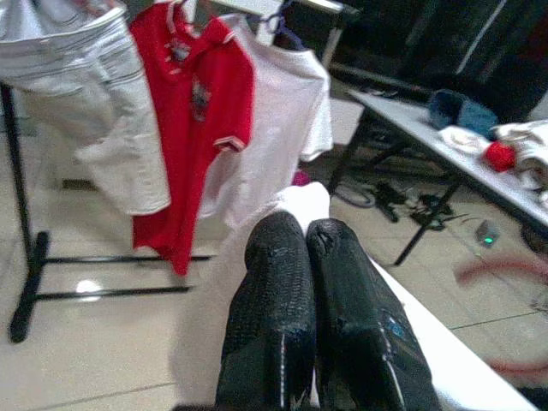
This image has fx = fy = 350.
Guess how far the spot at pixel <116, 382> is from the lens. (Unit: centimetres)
Approx. 81.7 centimetres.
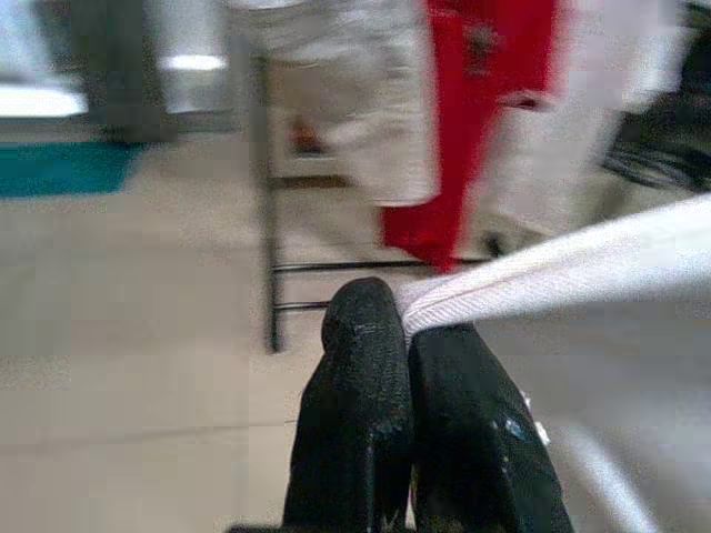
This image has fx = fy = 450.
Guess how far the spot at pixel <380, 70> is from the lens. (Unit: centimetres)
Approx. 68.7 centimetres.
